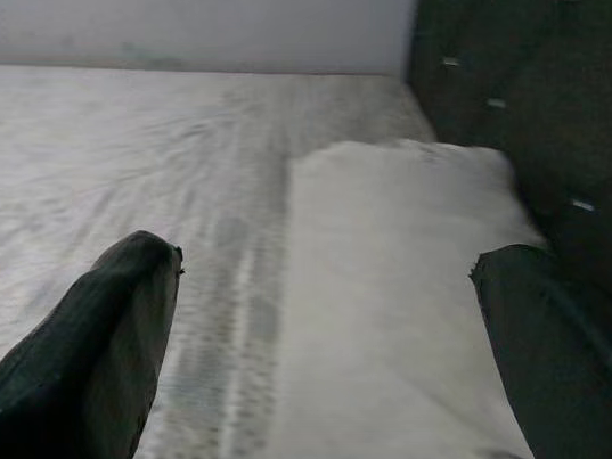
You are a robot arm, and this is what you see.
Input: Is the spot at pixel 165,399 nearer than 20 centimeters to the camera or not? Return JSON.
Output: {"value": false}
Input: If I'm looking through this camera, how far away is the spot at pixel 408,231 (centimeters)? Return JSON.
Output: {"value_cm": 49.5}
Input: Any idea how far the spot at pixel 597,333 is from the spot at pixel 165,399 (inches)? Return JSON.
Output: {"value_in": 20.0}
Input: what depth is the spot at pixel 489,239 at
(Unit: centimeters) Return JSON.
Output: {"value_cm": 48.0}
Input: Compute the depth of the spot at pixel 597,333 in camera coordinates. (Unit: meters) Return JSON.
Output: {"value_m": 0.068}
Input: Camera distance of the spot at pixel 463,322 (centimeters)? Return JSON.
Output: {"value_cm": 39.4}
